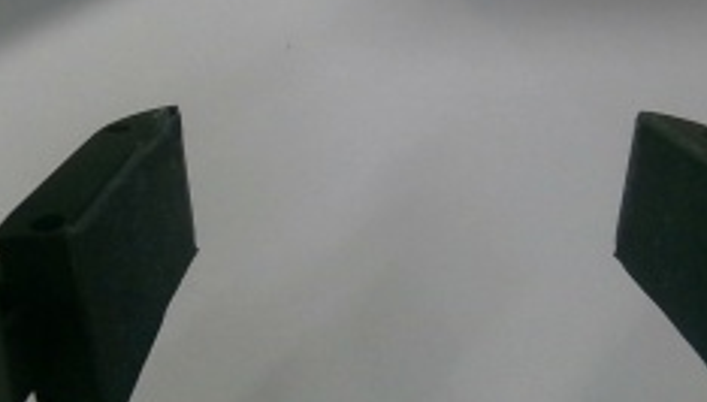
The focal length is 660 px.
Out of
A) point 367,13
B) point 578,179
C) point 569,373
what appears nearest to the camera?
point 569,373

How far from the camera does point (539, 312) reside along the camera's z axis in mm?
170

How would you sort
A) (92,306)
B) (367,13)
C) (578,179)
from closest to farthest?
(92,306) < (578,179) < (367,13)

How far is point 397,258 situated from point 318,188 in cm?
2.9

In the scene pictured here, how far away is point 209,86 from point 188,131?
17mm

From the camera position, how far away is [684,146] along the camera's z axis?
0.303ft

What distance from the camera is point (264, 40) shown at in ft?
0.678

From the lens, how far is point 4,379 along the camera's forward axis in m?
0.062

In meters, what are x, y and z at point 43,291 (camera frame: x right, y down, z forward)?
(-0.035, 0.010, 0.075)

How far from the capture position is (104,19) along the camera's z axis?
204mm

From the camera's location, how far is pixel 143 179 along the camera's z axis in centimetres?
9.0

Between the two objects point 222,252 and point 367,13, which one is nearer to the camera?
point 222,252

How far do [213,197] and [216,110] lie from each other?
2.9 centimetres

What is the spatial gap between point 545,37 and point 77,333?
0.614 feet

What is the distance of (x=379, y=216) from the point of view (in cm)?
17.9

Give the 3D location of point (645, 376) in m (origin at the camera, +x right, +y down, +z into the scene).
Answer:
(0.073, 0.044, 0.164)

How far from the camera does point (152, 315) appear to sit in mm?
93

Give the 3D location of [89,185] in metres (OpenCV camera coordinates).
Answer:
(-0.033, -0.002, 0.082)

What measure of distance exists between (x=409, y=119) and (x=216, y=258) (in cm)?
7.1

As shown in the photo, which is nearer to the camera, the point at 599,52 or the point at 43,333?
the point at 43,333

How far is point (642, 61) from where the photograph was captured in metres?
0.219

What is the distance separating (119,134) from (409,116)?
11.4 cm

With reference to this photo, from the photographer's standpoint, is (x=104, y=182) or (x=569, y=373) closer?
(x=104, y=182)
